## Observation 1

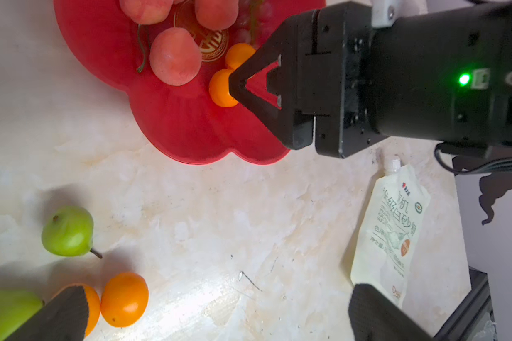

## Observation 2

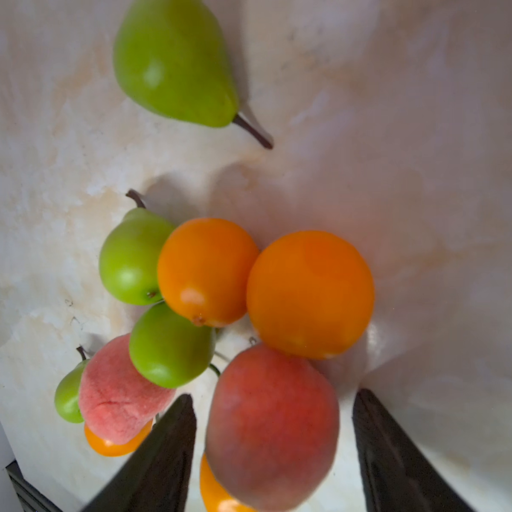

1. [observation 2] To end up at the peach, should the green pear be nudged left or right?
Right
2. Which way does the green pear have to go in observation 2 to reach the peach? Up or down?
Down
